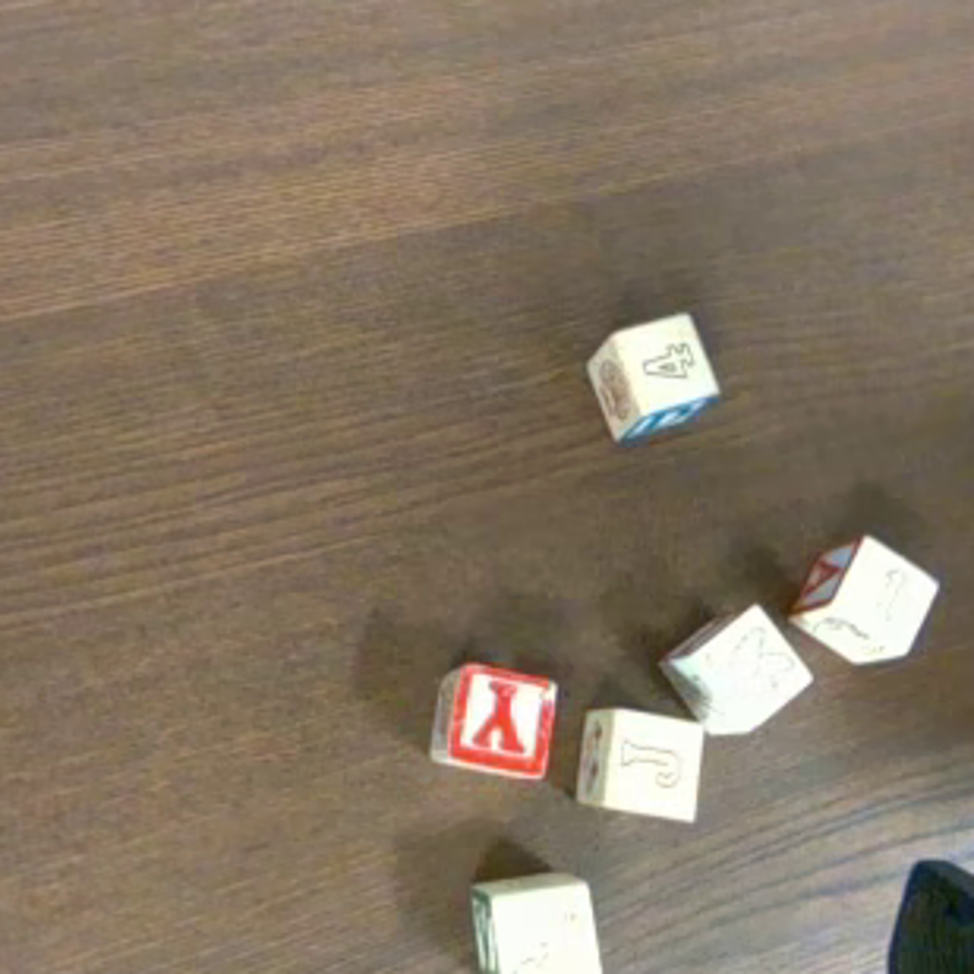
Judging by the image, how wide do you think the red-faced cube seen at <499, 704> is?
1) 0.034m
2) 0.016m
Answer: 1
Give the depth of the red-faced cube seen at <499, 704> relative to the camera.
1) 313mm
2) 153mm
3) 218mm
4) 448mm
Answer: 1
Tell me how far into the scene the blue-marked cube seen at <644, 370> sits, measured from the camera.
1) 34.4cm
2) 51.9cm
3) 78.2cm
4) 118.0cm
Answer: 1
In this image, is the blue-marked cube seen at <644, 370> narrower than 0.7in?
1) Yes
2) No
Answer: 2
